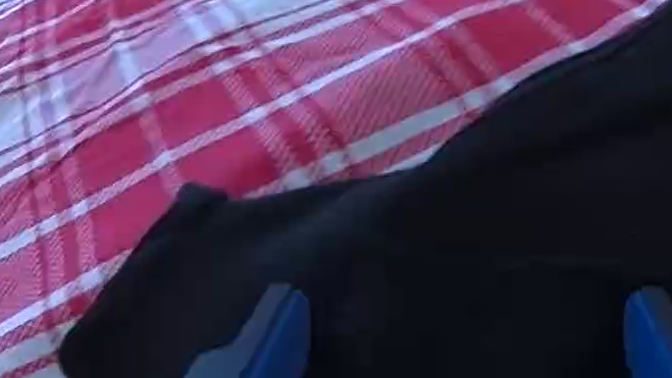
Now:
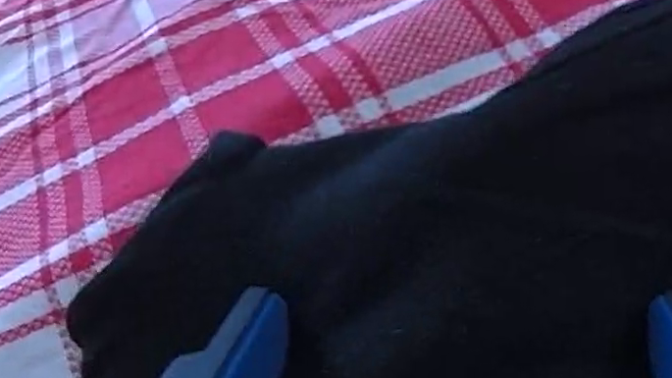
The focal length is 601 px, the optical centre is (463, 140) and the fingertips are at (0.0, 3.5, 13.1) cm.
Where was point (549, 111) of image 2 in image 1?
[499, 151]
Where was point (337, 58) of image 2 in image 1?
[305, 113]
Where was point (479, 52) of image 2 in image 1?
[436, 103]
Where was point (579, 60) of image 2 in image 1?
[523, 101]
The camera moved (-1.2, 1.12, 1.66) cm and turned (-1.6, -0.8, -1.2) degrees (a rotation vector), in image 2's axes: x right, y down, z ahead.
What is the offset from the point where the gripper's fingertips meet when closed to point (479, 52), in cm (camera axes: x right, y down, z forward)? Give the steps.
Match in image 1: (436, 103)
Lens distortion: small
Without the rotation = (436, 103) rotated by (1.6, 0.8, 1.2) degrees = (445, 86)
Shift in x = 445 - 479 = -34 px
Pixels from centre = 445 - 463 = -18 px
Depth = (focal length · move right - pixels from centre · move ahead) / shift = (601 · (-1.2) - (-18) · 1.66) / (-34) = (-721.2 - (-29.88)) / (-34) = -691.32 / (-34) = 20.3 cm
Right of the camera = (x - centre x) · depth / focal length = (479 - 463) · 20.3 / 601 = 0.5 cm
Down from the camera = (y - centre y) · depth / focal length = (52 - 140) · 20.3 / 601 = -3.0 cm
From the fingertips = (right, down, depth) - fingertips = (0.5, -3.0, 20.3) - (0.0, 3.5, 13.1) = (0.5, -6.5, 7.2) cm
Would the fingertips close on that exact spot? no
